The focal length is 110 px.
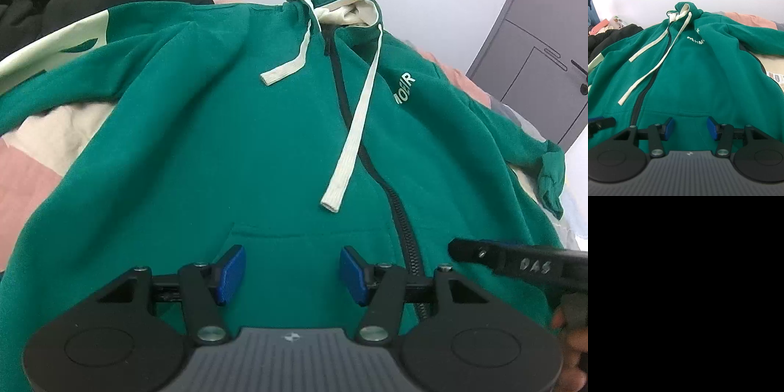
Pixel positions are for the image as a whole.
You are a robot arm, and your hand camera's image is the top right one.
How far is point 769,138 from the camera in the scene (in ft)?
0.20

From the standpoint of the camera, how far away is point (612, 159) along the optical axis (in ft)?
0.14

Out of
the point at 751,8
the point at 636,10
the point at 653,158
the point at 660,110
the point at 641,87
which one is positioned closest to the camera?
the point at 653,158

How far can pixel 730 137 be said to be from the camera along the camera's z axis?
0.07 meters

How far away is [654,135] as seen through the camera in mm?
76

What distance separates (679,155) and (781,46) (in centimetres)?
33.4

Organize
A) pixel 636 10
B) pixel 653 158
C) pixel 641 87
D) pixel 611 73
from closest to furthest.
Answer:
pixel 653 158 < pixel 641 87 < pixel 611 73 < pixel 636 10

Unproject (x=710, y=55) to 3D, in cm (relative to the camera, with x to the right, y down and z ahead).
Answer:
(5.5, -9.4, 23.7)

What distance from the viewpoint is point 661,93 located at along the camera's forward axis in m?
0.20

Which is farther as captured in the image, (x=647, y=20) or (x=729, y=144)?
(x=647, y=20)

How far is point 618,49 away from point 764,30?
0.57m

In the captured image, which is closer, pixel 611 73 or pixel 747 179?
pixel 747 179

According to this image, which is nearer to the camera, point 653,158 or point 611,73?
point 653,158

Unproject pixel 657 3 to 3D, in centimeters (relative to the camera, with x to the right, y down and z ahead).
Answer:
(-41.4, -130.4, 111.9)

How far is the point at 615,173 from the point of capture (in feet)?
0.12

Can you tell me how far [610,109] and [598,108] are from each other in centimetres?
5.9

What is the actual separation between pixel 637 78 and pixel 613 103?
8.6 centimetres

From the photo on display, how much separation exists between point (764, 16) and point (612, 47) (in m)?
1.75

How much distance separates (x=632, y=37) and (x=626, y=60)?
7.20 inches

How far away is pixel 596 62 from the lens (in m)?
0.38

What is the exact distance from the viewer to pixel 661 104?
189mm

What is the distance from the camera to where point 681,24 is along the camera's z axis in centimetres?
36.1

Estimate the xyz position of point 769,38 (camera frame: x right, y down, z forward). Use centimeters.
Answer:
(21.2, -15.3, 20.1)
